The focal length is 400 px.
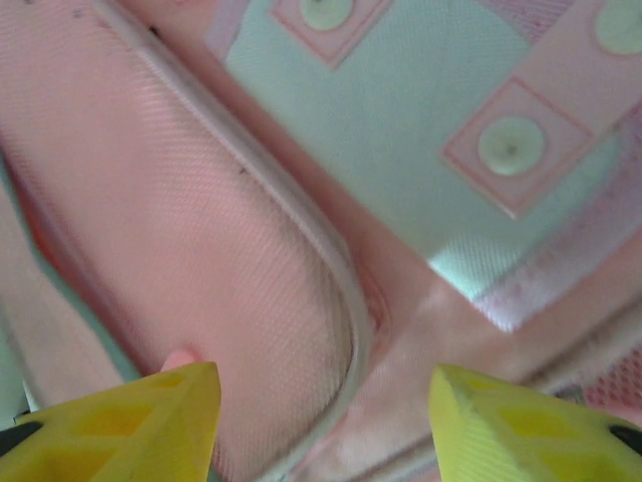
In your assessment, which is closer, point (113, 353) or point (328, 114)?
point (328, 114)

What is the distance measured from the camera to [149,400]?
2.85 inches

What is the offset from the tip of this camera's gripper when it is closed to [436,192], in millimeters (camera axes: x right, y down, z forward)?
(29, -46, 6)

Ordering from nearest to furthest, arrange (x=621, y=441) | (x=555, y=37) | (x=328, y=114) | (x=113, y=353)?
1. (x=621, y=441)
2. (x=555, y=37)
3. (x=328, y=114)
4. (x=113, y=353)

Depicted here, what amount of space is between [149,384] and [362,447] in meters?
0.080

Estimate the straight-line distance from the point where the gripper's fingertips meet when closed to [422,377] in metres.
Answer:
0.036

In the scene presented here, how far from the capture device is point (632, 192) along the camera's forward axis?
84mm

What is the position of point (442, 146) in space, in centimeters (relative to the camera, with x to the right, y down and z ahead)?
(3.1, -2.4, 9.8)

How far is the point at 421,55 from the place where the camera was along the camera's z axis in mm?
96

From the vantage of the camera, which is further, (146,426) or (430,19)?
(430,19)

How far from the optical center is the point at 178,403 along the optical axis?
71 millimetres

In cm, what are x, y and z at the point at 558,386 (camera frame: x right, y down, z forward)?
(6.3, 3.8, 10.2)

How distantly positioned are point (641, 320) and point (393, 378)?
0.208ft

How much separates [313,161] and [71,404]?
0.080 metres

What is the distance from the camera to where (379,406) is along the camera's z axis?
4.81 inches

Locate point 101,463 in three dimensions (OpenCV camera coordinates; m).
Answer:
(-0.033, 0.034, 0.059)

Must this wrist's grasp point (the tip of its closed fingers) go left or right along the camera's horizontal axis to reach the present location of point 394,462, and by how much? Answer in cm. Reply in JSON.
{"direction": "right", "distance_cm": 2.3}

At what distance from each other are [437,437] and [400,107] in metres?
0.079

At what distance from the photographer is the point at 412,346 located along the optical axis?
115 mm

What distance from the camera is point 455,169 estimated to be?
0.097 m

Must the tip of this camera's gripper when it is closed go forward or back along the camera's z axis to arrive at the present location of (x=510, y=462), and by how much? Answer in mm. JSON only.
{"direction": "back", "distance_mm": 38}

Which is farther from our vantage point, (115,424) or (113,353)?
(113,353)

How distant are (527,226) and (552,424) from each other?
0.044 meters

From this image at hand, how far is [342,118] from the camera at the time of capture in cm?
10.6

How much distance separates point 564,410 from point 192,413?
0.224 feet

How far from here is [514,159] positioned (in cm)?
9.1

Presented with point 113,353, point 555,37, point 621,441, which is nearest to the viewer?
point 621,441
